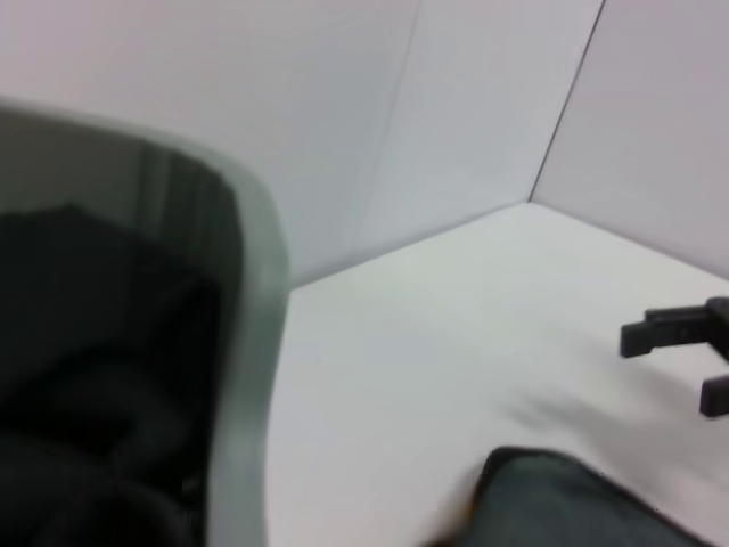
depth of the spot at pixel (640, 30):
79.8 cm
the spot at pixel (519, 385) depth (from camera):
50.8 cm
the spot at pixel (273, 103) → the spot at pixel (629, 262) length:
51.3 cm
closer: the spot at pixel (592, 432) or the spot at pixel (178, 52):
the spot at pixel (178, 52)
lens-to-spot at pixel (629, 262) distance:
79.3 cm
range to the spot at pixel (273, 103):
44.2 cm
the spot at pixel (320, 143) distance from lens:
50.0 cm
